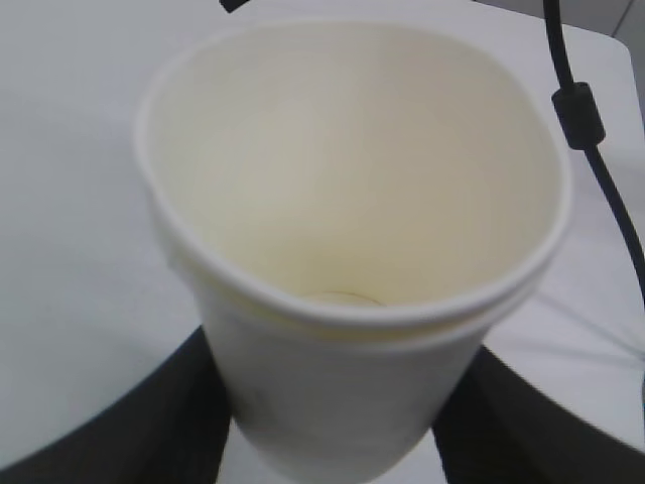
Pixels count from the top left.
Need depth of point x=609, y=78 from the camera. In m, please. It's about 0.465 meters away.
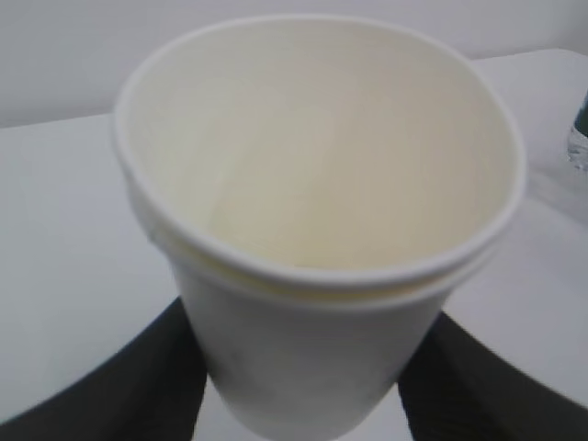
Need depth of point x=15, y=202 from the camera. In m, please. It's about 0.291 meters away.
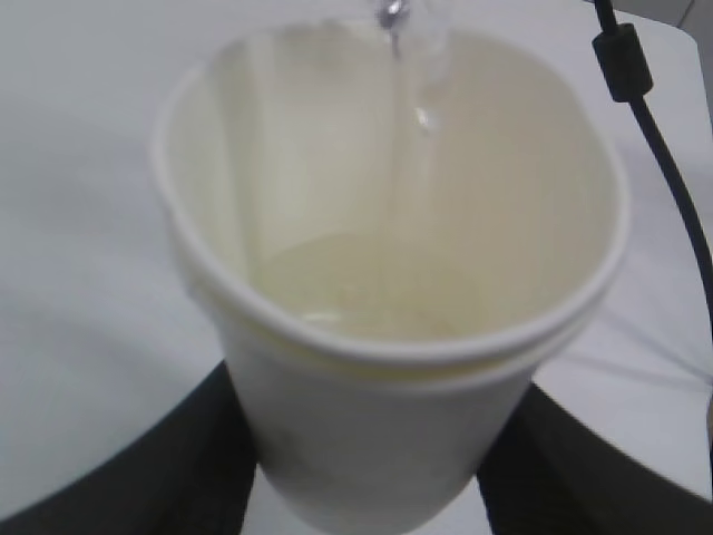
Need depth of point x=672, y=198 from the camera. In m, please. It's about 0.343 meters away.
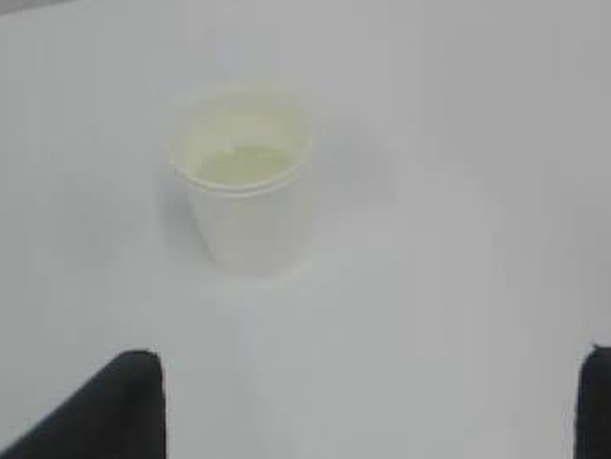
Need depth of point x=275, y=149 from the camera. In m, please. It's about 0.470 meters away.
